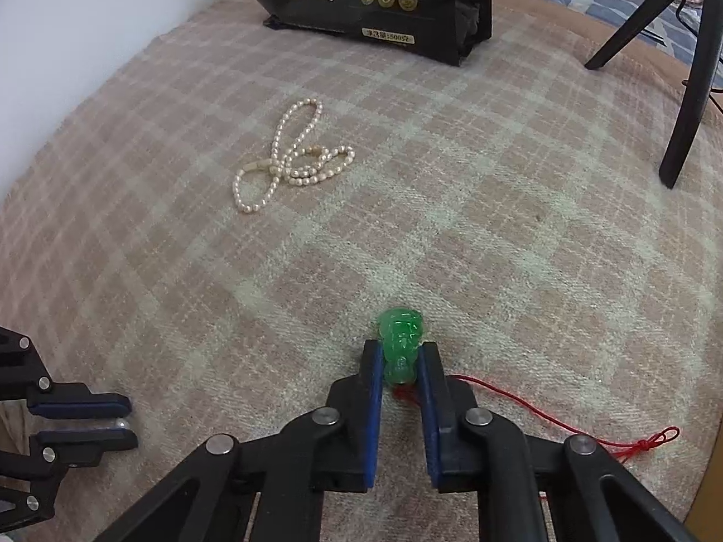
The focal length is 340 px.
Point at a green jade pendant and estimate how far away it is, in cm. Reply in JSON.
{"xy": [399, 324], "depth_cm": 12.5}
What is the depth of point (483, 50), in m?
0.230
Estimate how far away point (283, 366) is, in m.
0.125
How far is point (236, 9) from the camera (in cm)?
33.1
